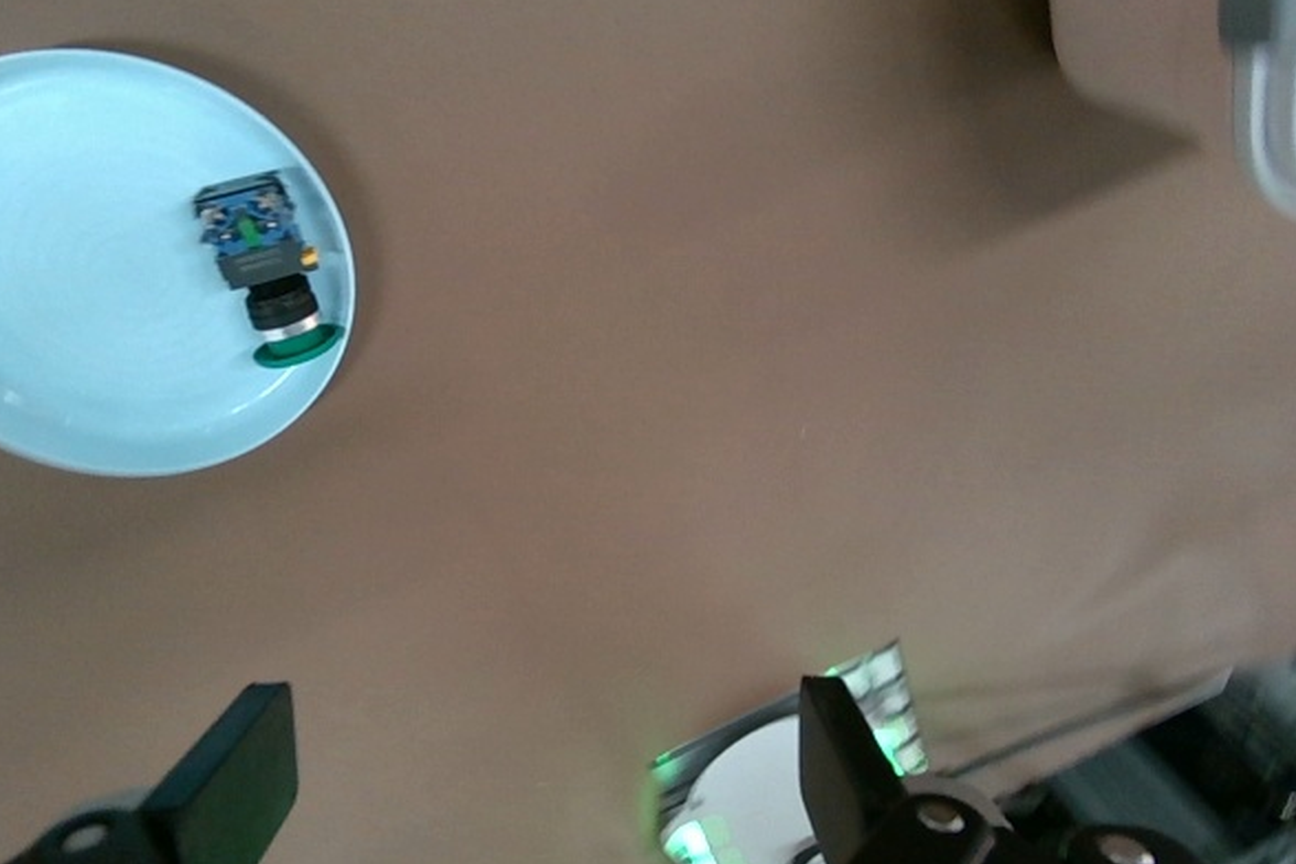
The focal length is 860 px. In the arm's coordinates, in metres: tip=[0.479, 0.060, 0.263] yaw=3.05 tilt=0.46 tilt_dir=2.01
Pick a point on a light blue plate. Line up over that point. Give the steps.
Light blue plate: at (67, 318)
Where the gripper would land: (438, 242)
Offset right in the picture ≈ -0.162 m
Offset up in the picture ≈ -0.015 m
Picture right, in the arm's axes = (cos(yaw), sin(yaw)) = (cos(3.05), sin(3.05)) = (-0.996, 0.091)
Picture up, in the arm's axes = (-sin(yaw), cos(yaw)) = (-0.091, -0.996)
Move = offset right * picture right + offset up * picture up = -0.162 * (-0.996, 0.091) + (-0.015) * (-0.091, -0.996) = (0.163, 0.000) m
New position = tip + move = (0.479, 0.060) + (0.163, 0.000) = (0.642, 0.060) m
Distance to move = sqrt(0.163^2 + 0.000^2) = 0.163 m
Lined up before the move (within 0.02 m)? 0.163 >= 0.02, so no
